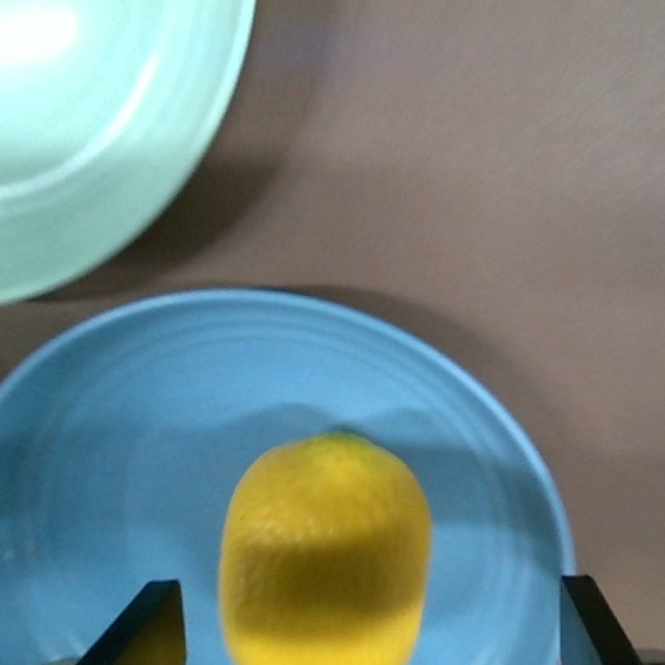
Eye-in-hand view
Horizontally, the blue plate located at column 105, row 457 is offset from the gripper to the left.
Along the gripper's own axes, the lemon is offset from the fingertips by 0.5 inches to the left, 0.4 inches up and 0.1 inches forward.
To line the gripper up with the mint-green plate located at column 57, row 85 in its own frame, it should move 3.5 inches to the left and 5.2 inches up.
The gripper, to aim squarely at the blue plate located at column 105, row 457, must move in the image up.
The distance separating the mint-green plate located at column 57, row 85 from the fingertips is 6.4 inches.
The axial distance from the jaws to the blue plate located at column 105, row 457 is 1.7 inches.
